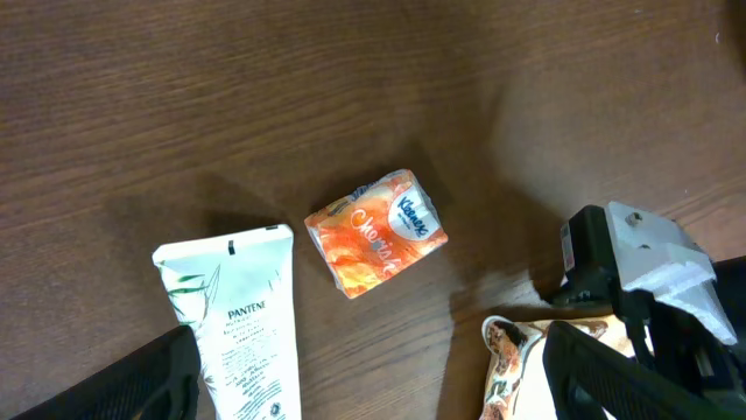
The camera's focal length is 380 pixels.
1. If the white Pantene tube slid into the orange Kleenex pack, which way would the orange Kleenex pack get knocked from the camera's view, left or right?
right
2. When the orange Kleenex pack and the white Pantene tube are slid together sideways, which edge of the orange Kleenex pack makes contact, right or left?
left
